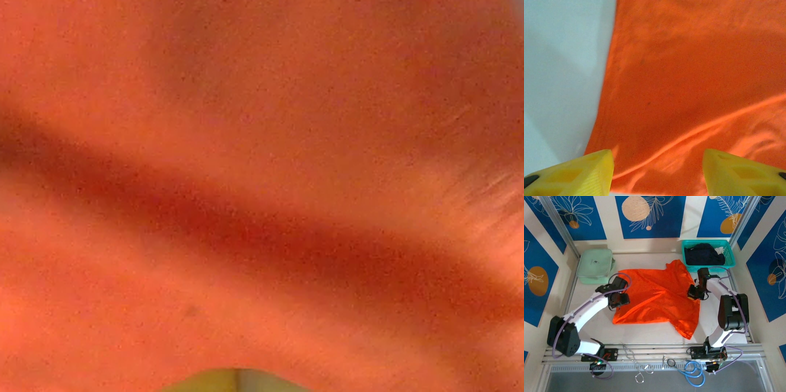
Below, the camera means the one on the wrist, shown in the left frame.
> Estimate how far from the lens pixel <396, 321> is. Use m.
~0.134 metres
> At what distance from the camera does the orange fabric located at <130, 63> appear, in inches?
~5.2 inches
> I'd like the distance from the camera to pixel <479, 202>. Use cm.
~11.7 centimetres
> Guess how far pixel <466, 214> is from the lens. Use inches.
~4.7 inches
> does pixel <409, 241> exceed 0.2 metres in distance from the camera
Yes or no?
no
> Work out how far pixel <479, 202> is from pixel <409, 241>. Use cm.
~1.7 centimetres
